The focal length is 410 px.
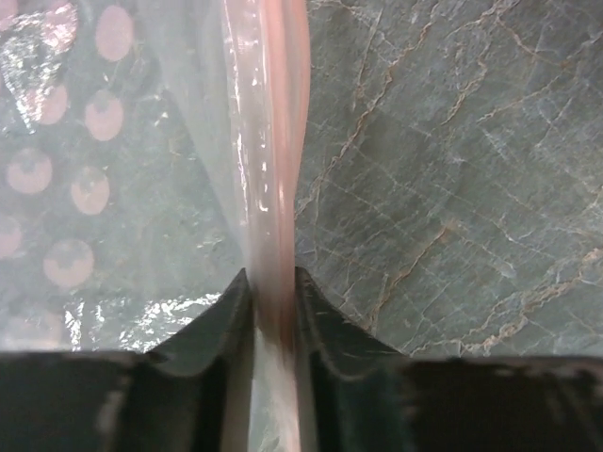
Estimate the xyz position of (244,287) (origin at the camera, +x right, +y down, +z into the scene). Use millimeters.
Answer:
(-18, 19, 123)

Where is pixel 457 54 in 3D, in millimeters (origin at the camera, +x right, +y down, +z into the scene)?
(53, -59, 141)

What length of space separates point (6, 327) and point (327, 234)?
0.226 m

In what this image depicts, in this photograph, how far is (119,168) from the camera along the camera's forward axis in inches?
8.00

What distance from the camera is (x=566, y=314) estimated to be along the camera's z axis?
137 millimetres

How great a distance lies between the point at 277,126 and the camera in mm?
157

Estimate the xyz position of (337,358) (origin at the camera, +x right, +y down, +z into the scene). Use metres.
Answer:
(0.007, 0.024, 0.075)

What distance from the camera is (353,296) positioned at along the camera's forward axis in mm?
164

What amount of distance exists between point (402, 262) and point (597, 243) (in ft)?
0.198

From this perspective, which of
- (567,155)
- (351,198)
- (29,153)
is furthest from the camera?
(29,153)

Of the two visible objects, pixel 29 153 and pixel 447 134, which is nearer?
pixel 447 134

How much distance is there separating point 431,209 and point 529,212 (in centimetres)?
3.1

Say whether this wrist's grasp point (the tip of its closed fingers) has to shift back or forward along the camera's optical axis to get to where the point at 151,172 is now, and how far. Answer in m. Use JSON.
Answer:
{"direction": "forward", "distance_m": 0.047}

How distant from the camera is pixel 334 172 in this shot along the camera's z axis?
162 millimetres

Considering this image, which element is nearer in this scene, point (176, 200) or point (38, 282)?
point (176, 200)

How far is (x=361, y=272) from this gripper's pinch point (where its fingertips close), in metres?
0.036

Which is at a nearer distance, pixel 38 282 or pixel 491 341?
pixel 491 341

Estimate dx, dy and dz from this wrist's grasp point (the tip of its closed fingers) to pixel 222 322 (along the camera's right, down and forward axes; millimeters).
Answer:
(-8, 4, -54)

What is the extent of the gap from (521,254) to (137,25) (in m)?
0.192

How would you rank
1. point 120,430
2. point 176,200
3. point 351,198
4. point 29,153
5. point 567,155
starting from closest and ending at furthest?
point 120,430 < point 567,155 < point 351,198 < point 176,200 < point 29,153

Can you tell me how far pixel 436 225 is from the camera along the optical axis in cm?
15.0

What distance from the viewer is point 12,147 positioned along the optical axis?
0.766ft

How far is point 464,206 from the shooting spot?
0.146 m

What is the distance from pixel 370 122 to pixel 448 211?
0.043m

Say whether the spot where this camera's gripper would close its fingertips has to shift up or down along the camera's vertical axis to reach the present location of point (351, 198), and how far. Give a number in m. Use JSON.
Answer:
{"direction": "up", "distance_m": 0.030}

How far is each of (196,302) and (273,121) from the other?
0.094 m

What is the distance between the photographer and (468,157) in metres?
0.144
